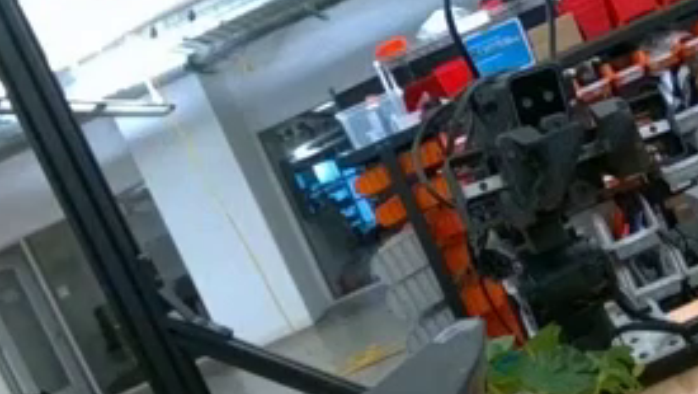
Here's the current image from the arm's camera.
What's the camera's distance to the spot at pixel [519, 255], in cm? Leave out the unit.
70.3
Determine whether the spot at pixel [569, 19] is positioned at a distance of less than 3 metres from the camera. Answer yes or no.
yes
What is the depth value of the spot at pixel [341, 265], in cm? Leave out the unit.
503.1
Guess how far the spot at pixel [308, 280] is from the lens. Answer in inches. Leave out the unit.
198.4
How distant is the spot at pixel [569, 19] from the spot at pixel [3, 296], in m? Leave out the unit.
3.857
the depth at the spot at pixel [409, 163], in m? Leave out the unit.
2.702
